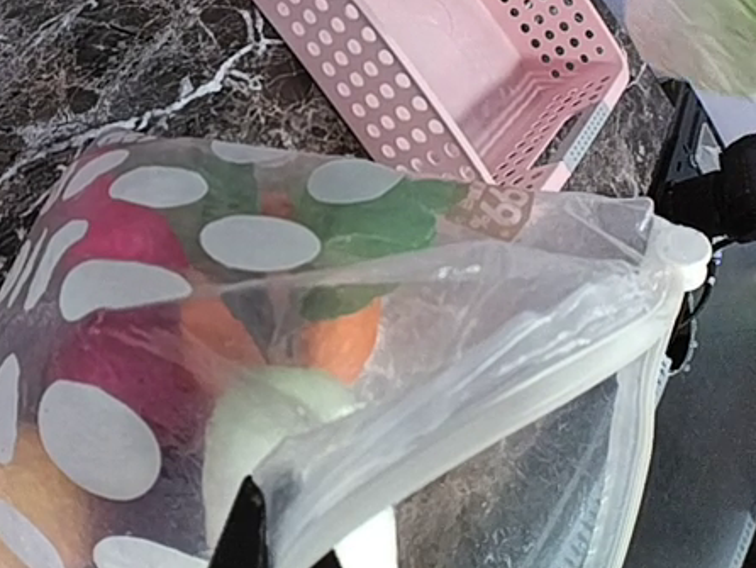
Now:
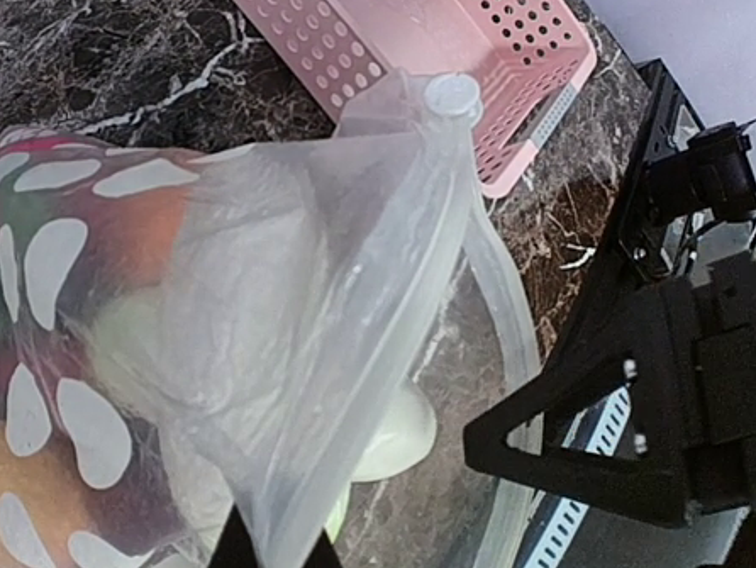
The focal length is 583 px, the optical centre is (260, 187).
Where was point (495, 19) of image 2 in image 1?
[524, 28]
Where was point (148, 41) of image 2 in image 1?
[158, 39]
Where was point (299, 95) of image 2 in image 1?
[318, 103]
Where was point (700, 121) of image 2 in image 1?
[721, 140]
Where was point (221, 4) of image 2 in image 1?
[238, 1]
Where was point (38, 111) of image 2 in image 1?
[35, 112]
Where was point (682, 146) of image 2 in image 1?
[705, 166]
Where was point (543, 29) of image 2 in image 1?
[574, 41]
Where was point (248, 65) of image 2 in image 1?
[265, 68]
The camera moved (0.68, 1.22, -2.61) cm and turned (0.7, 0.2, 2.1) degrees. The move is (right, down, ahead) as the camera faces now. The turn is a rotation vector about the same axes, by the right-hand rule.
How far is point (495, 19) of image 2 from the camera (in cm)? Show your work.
Match in image 1: (524, 28)
Lens distortion: too large to triangulate
Depth by eye ≈ 45.6 cm
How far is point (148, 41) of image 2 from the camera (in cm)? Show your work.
Match in image 1: (158, 39)
Lens distortion: small
Corrected for the turn = (158, 39) rotated by (-0.7, -0.2, -2.1) degrees = (151, 50)
Parallax in y = 50 - 41 = 9 px, too small to triangulate
Depth by eye ≈ 35.0 cm
